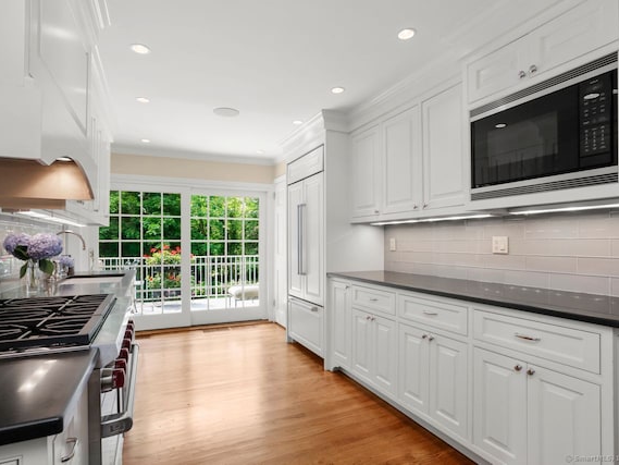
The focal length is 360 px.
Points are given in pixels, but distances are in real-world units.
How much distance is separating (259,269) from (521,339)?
420cm

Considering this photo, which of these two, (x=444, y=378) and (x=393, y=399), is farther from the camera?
(x=393, y=399)

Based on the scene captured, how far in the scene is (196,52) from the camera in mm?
2426

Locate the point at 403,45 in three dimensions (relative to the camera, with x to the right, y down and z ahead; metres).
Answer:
(0.60, -1.20, 2.33)

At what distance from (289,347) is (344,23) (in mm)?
3257

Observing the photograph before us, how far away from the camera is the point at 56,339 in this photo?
1.01m

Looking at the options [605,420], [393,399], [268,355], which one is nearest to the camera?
[605,420]

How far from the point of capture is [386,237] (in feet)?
11.7

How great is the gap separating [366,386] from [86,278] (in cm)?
245

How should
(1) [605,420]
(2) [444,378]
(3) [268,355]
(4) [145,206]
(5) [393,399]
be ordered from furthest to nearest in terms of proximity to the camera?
1. (4) [145,206]
2. (3) [268,355]
3. (5) [393,399]
4. (2) [444,378]
5. (1) [605,420]

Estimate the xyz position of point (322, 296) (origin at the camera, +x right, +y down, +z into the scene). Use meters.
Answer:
(0.13, 0.63, 3.54)

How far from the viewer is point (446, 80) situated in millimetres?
2486

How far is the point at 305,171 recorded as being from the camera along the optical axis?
394cm

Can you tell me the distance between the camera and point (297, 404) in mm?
2695

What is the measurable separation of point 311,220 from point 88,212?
202 centimetres

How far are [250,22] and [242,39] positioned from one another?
0.20 m

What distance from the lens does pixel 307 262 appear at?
3.85 metres

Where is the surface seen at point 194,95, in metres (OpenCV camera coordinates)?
(-1.00, -1.19, 3.13)

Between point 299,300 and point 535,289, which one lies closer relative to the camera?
point 535,289

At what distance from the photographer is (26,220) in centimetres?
236

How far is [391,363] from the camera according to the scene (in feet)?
8.47

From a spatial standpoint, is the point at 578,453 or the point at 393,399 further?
the point at 393,399

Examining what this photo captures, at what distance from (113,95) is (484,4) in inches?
113
